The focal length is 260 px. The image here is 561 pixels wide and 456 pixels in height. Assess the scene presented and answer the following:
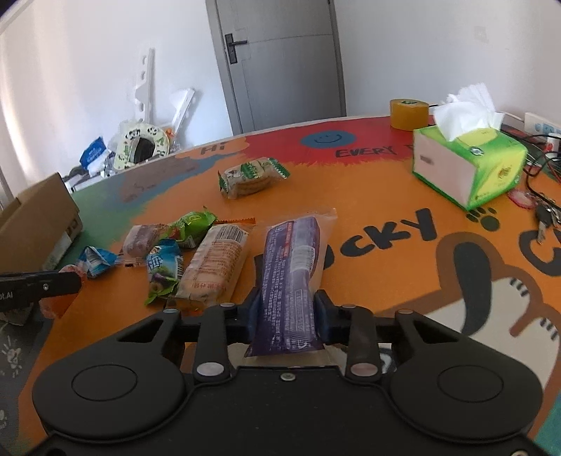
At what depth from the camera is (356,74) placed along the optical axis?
1.462 metres

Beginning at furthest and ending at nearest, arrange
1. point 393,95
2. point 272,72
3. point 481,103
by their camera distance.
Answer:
1. point 272,72
2. point 393,95
3. point 481,103

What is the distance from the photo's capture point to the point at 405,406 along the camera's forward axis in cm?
4.1

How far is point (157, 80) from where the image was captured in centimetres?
150.2

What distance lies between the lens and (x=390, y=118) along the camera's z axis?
511 millimetres

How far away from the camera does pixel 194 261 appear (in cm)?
19.4

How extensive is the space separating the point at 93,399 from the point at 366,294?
0.569 ft

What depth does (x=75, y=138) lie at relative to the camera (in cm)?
156.8

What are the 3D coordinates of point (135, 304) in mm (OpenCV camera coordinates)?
(-134, 65, 198)

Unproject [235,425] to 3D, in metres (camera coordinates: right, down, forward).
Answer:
(-0.010, 0.037, 0.040)

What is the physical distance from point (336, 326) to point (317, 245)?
0.064m

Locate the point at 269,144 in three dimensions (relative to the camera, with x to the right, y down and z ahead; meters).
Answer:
(-0.033, -0.155, 0.452)

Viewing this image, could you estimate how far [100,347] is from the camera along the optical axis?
5.5cm

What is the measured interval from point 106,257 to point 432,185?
0.373 meters

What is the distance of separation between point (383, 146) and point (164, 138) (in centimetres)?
152.9

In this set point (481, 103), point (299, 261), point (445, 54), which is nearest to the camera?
point (299, 261)

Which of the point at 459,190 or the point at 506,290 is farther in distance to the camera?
the point at 459,190

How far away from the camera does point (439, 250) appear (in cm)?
19.8

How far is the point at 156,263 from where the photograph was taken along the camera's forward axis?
0.625ft

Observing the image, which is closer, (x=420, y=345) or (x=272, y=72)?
(x=420, y=345)

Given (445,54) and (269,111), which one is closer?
(445,54)

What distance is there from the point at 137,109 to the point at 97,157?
1.781 ft

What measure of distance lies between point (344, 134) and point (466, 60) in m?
0.625
